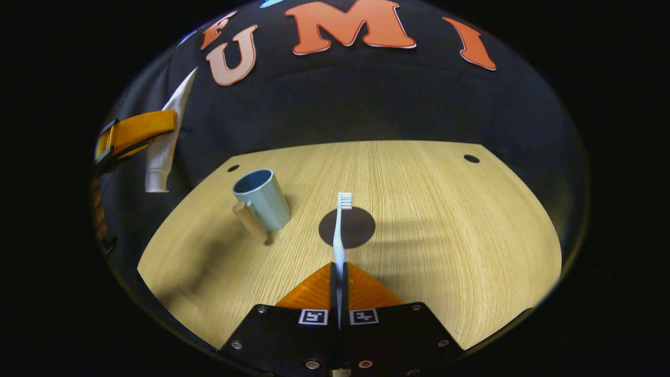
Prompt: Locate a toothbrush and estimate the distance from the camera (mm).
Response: <339, 252>, 146 mm

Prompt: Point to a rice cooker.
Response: rice cooker not visible

